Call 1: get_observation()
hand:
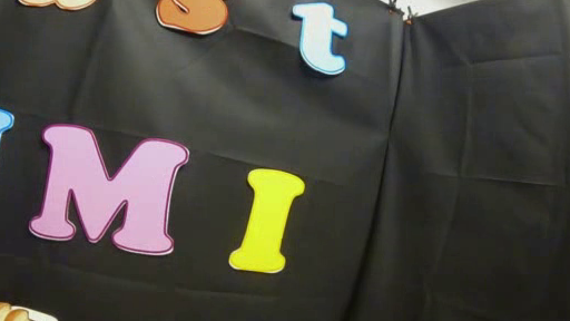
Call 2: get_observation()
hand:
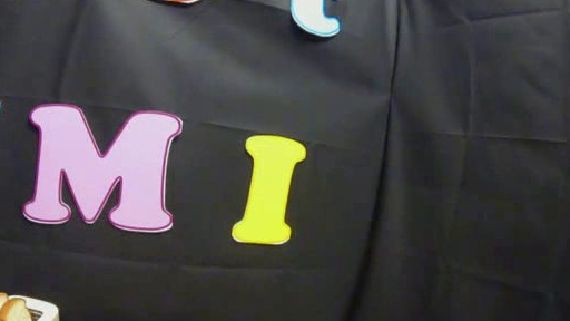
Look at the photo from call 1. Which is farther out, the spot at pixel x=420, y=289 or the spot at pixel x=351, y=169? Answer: spot at pixel x=351, y=169
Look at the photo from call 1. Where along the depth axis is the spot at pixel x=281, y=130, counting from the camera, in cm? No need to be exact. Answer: 96
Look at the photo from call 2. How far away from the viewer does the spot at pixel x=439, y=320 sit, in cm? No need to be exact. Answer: 76
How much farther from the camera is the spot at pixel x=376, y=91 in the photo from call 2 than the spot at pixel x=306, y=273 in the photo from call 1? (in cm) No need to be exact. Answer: 15
